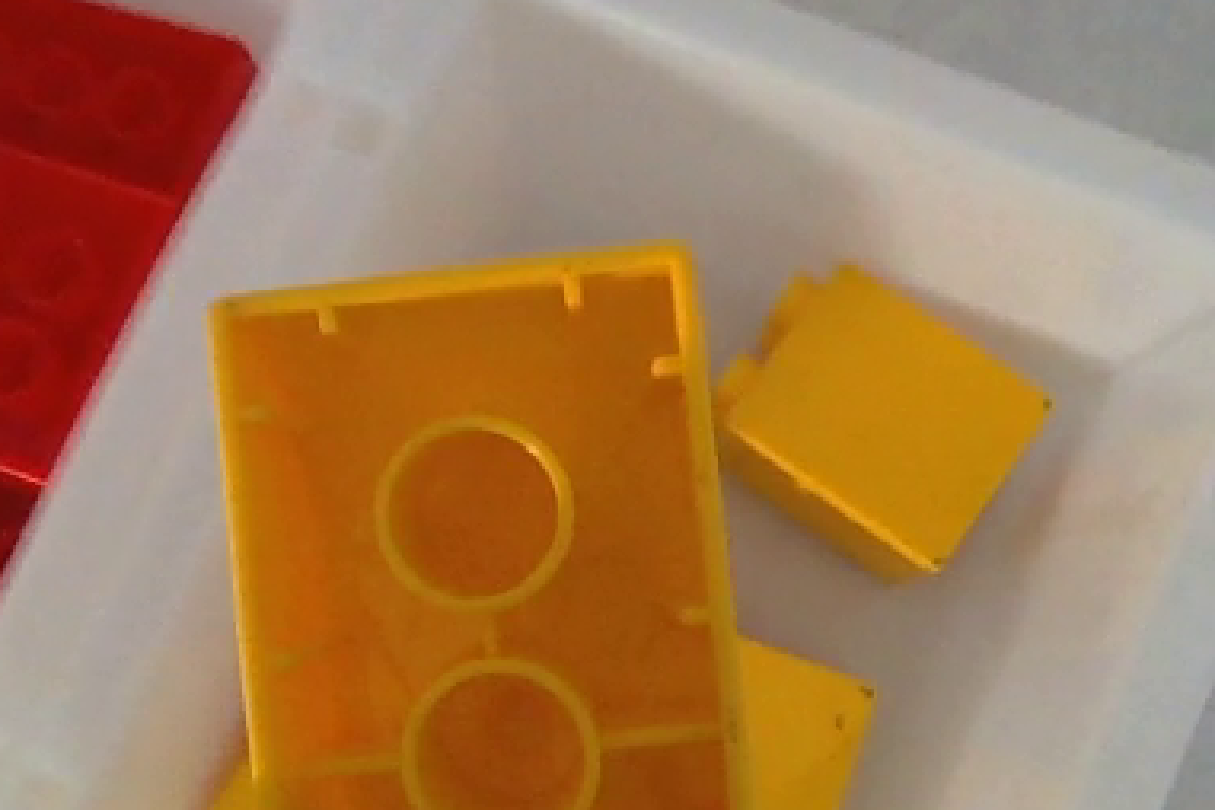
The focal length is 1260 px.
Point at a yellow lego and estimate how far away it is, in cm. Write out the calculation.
Location: (875, 422)
Edges: (764, 344), (986, 501)
Size in pixels = sqrt((986 - 764)^2 + (501 - 344)^2) = 272 px
Real size: about 4.0 cm
Distance = focal length * real size / size in pixels = 1260 * 4.0 / 272 = 18.5 cm
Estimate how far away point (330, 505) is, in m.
0.082
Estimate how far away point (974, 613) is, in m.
0.207
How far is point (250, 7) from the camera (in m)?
0.198
